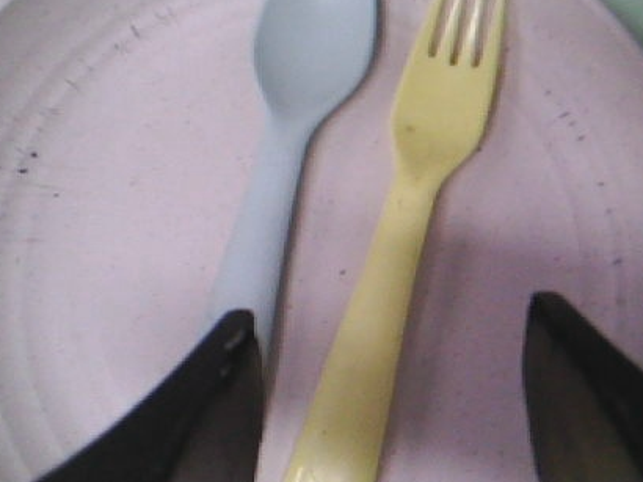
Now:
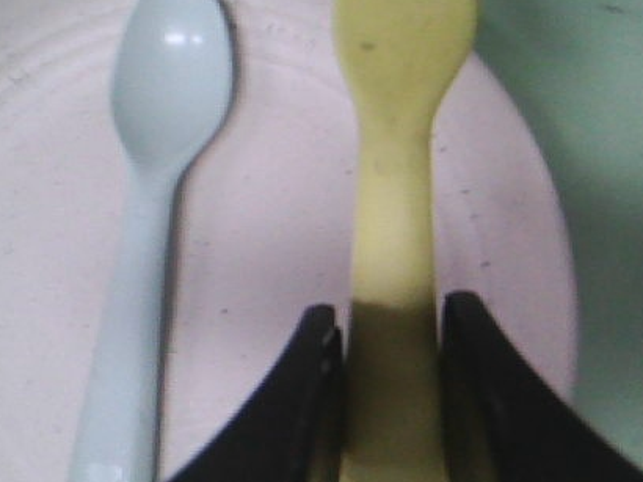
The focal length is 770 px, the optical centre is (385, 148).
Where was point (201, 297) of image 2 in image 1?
[320, 254]
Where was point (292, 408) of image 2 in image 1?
on the gripper
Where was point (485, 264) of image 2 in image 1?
[617, 262]
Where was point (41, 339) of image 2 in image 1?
[156, 276]
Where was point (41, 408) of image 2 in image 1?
[148, 345]
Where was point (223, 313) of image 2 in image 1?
[341, 273]
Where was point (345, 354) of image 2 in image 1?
on the gripper
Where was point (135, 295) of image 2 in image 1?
[256, 243]
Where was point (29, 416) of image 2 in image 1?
[134, 352]
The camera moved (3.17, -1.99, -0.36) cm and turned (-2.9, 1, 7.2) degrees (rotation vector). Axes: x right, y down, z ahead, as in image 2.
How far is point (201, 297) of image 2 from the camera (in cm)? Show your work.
Same point in image 1: (320, 254)
Lens distortion: small
With the camera's turn undone = (320, 254) rotated by (2.9, -1, -7.2) degrees = (318, 223)
Shift in x = 318 - 201 = 117 px
Pixels from centre = 318 - 385 = -67 px
Depth = (focal length × move right - pixels from centre × move ahead) / shift = (770 × 3.17 - (-67) × (-0.36)) / 117 = (2440.9 - 24.12) / 117 = 2416.78 / 117 = 20.7 cm
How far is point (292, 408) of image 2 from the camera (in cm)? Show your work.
Same point in image 1: it moves with the camera, so can't triangulate
Estimated depth ≈ 8.3 cm
